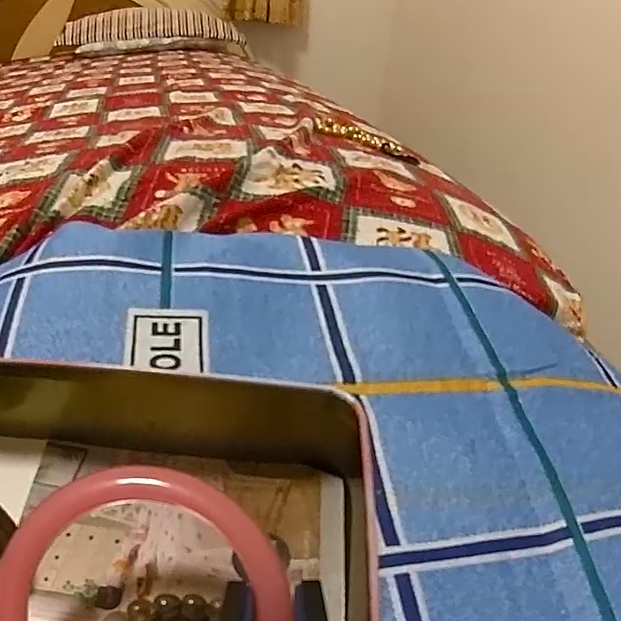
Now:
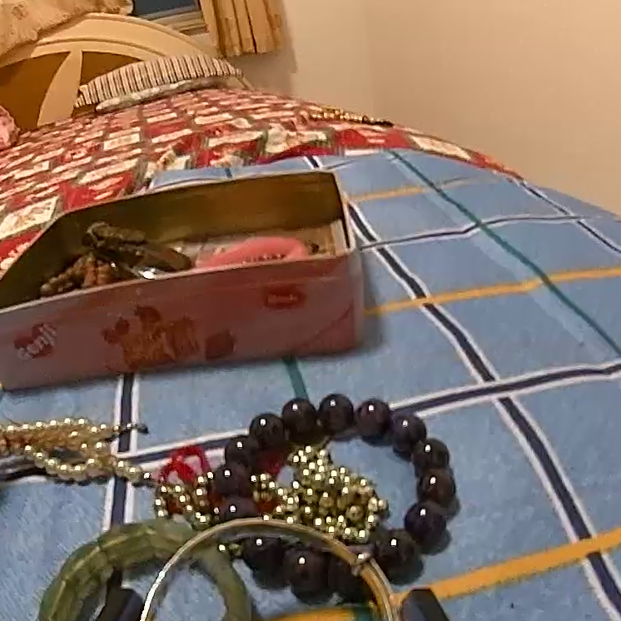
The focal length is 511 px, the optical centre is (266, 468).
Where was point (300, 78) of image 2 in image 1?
[308, 61]
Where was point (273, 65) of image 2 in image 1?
[282, 39]
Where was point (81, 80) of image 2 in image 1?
[70, 17]
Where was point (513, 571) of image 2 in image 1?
out of view
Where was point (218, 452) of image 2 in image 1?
out of view
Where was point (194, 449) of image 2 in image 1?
out of view
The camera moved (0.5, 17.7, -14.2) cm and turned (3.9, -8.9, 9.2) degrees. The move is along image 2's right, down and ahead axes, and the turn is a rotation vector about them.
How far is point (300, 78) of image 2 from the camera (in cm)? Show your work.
In image 1: (308, 61)
Lens distortion: too large to triangulate
Estimated depth ≈ 190.2 cm
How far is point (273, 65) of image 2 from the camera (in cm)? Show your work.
In image 1: (282, 39)
Lens distortion: too large to triangulate
Estimated depth ≈ 182.7 cm
